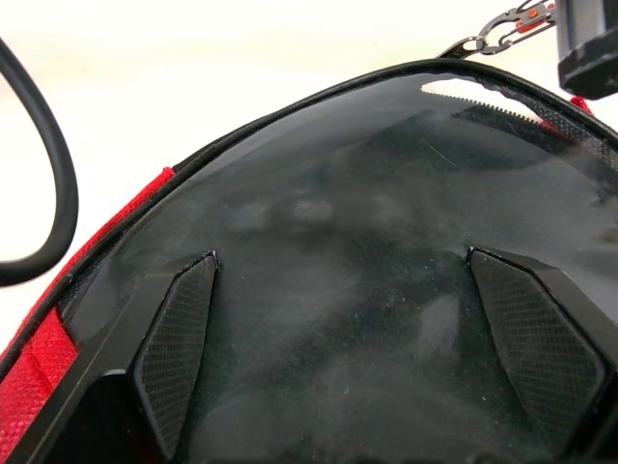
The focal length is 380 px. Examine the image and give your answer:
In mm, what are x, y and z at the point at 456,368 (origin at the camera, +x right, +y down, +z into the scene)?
(36, 32, 89)

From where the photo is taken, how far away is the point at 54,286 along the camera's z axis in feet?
0.321

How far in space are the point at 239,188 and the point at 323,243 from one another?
0.099 feet

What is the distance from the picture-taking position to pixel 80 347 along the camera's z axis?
0.273 feet

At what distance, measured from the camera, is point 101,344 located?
6.2 centimetres

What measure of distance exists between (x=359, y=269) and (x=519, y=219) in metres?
0.050

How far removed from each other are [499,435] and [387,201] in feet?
0.207

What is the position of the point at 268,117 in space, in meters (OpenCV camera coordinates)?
(-0.012, -0.039, 0.130)

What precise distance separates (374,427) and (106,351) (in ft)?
0.190

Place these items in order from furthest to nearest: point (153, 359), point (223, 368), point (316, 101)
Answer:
point (316, 101) → point (223, 368) → point (153, 359)

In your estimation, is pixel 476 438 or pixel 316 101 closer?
pixel 476 438

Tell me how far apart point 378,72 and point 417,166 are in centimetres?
5.1

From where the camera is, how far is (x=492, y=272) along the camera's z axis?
0.089m

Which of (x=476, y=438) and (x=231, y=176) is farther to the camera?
(x=231, y=176)

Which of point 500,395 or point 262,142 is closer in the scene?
point 500,395

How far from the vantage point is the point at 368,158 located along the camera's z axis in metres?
0.118

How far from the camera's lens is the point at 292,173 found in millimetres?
115

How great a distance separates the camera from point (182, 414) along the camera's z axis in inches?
2.90

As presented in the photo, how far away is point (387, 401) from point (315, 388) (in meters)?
0.017

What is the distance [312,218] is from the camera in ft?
0.355

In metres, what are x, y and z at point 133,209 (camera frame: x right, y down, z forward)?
(-0.050, -0.007, 0.113)

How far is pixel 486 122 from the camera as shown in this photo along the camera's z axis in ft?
0.410

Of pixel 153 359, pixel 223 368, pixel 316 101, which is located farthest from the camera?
pixel 316 101
